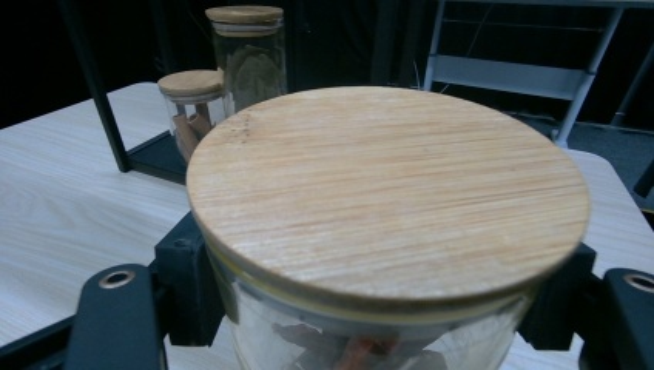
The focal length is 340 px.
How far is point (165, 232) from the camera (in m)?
0.306
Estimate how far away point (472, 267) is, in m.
0.050
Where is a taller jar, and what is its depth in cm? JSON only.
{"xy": [249, 26], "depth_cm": 27.9}
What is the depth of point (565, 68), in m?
1.641
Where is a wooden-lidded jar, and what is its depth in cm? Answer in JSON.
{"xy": [389, 204], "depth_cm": 6.0}
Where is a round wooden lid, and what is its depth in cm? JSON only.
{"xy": [188, 82], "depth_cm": 33.2}
